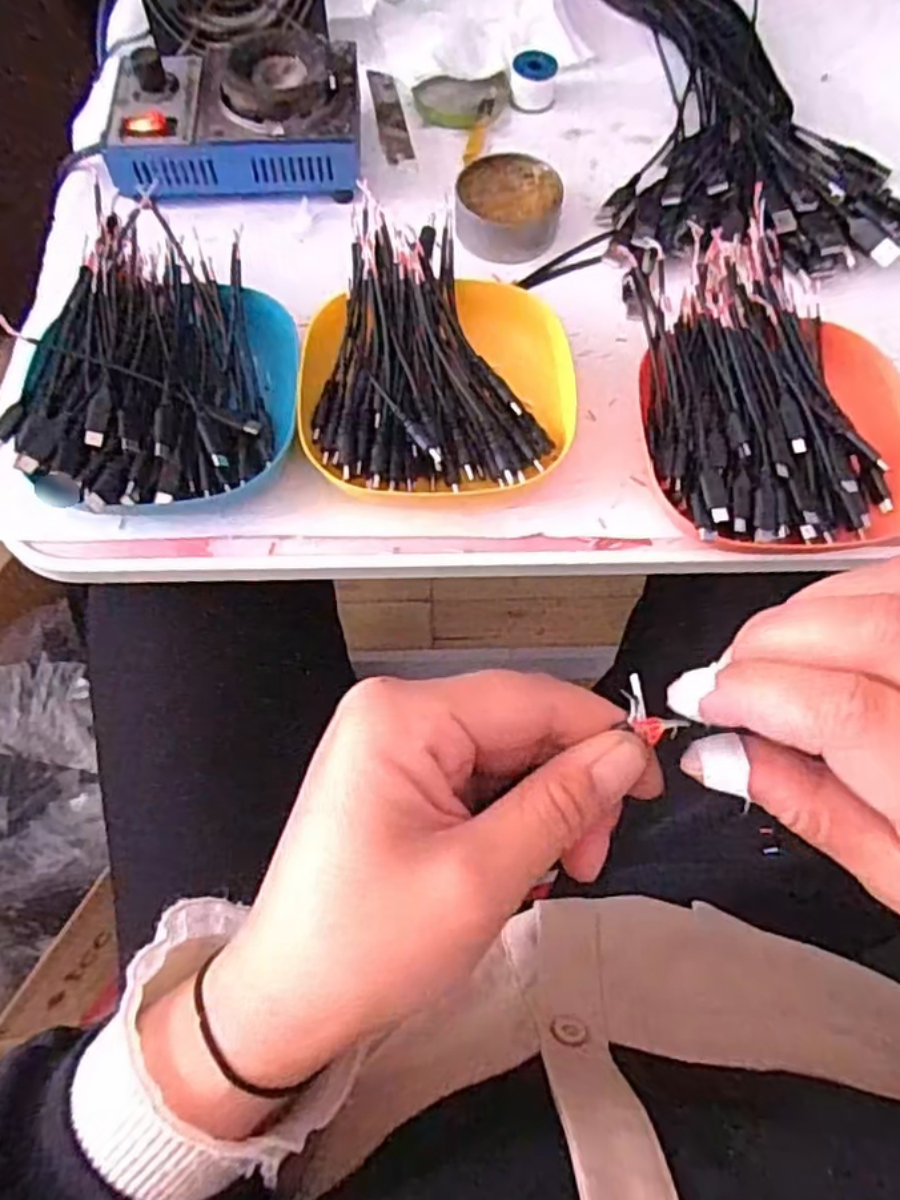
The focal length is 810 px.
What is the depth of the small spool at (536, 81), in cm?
54.6
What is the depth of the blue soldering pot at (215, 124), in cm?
49.2
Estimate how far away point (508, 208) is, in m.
0.477
